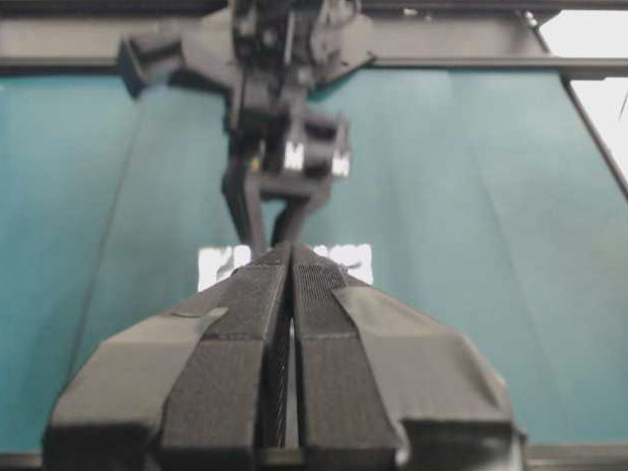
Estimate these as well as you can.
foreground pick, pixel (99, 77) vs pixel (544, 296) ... pixel (544, 296)
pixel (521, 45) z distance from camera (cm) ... 74
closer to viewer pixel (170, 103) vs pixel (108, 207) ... pixel (108, 207)
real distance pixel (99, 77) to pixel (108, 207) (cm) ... 22
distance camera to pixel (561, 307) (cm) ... 46
